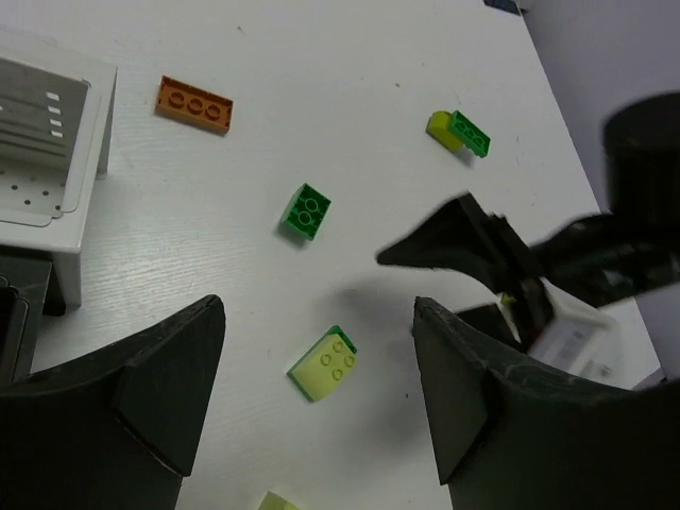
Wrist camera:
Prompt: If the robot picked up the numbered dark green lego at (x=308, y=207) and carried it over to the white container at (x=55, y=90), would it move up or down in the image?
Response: Up.

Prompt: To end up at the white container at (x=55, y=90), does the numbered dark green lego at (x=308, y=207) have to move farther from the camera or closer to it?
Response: Closer.

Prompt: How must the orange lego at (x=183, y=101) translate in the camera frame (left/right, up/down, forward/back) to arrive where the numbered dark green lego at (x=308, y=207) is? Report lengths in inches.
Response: 4.3 inches right, 3.6 inches down, 1.2 inches forward.

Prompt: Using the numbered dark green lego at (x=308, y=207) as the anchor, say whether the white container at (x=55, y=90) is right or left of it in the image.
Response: Left.

